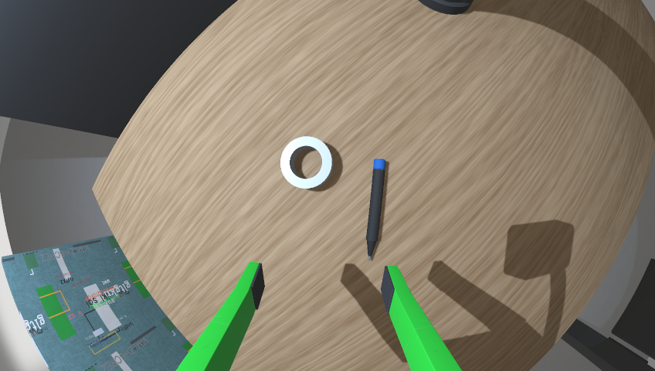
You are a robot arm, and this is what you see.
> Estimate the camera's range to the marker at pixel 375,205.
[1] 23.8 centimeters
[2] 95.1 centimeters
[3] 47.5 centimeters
1
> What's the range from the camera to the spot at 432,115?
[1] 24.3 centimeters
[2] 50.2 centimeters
1
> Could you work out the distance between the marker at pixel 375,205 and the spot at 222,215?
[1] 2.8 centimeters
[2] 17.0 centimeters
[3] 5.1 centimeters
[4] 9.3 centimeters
2
